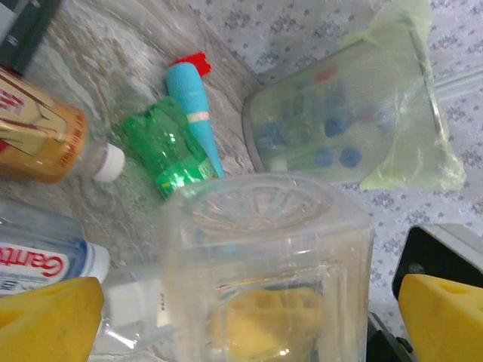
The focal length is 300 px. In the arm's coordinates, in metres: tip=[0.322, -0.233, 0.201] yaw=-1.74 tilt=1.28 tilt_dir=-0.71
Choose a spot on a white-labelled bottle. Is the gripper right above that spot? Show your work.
White-labelled bottle: at (38, 259)
Where the gripper would land: left of the picture
Gap right in the picture ≈ -0.008 m (as if seen from straight overhead; perspective puts the point's pixel right of the landing spot)
Gap up in the picture ≈ 0.026 m
Picture right, in the arm's axes = (cos(yaw), sin(yaw)) = (cos(-1.74), sin(-1.74)) = (-0.168, -0.986)
Picture up, in the arm's axes = (-sin(yaw), cos(yaw)) = (0.986, -0.168)
Move = gap right × picture right + gap up × picture up = -0.008 × (-0.168, -0.986) + 0.026 × (0.986, -0.168) = (0.027, 0.004) m
Target = tip + move = (0.322, -0.233) + (0.027, 0.004) = (0.349, -0.229) m
Distance to move = √(0.027² + 0.004²) = 0.027 m
Lined up (within 0.02 m)? 0.027 ≥ 0.02, so no
